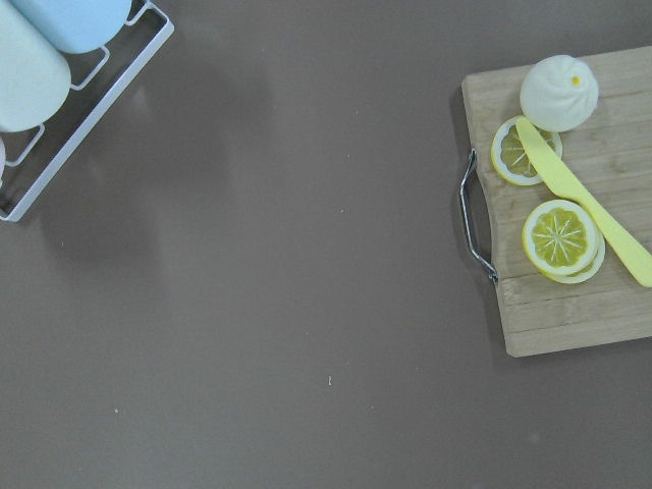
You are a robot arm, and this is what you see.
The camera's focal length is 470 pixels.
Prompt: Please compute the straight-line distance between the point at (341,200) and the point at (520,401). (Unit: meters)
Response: 0.230 m

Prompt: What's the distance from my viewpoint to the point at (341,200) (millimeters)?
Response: 417 mm

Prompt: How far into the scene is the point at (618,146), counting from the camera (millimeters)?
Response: 395 mm

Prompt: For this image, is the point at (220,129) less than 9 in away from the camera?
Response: no

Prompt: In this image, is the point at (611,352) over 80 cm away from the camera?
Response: no

